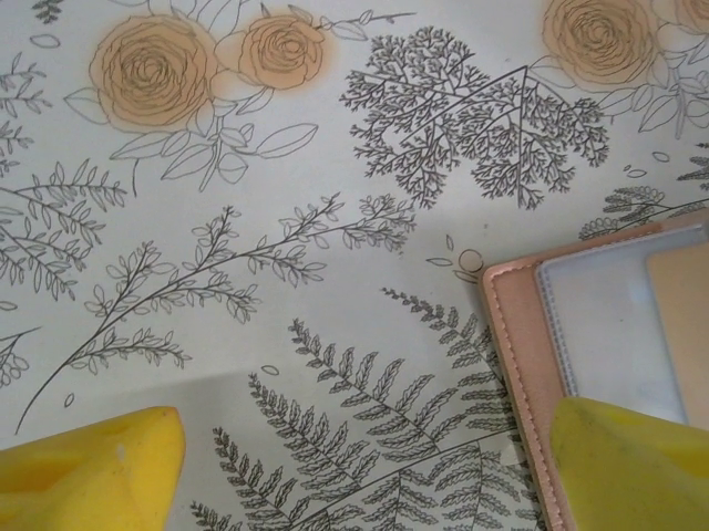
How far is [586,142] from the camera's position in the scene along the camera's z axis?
13.8 cm

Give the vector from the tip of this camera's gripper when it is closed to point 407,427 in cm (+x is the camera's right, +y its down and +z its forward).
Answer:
(1.2, 1.3, 3.1)

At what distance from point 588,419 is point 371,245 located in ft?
0.242

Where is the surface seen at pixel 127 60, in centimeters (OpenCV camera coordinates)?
(-7.4, -6.6, 13.7)

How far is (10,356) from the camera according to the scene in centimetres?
12.4

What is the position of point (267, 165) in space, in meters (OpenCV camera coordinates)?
(-0.028, -0.031, 0.134)

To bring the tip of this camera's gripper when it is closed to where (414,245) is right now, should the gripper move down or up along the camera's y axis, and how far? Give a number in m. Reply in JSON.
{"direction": "up", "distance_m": 0.041}

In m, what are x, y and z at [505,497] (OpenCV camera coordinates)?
(0.042, 0.067, 0.123)

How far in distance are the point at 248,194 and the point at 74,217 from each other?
0.174 ft

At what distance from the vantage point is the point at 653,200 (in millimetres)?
136

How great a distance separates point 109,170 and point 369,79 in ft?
0.283

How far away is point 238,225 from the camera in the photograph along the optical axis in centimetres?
13.1

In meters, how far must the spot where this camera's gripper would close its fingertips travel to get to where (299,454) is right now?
0.040

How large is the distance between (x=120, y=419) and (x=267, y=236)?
0.064 meters

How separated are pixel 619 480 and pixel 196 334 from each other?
108mm

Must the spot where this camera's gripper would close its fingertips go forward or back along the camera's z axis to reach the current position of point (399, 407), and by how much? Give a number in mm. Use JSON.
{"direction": "forward", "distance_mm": 32}

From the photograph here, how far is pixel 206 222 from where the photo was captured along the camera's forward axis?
0.131 metres

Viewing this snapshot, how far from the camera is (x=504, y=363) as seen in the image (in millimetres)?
125

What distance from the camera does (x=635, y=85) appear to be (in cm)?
14.1

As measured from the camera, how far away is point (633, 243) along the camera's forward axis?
0.134 m

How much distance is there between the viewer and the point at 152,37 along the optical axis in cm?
13.8

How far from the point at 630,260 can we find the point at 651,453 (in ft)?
0.271
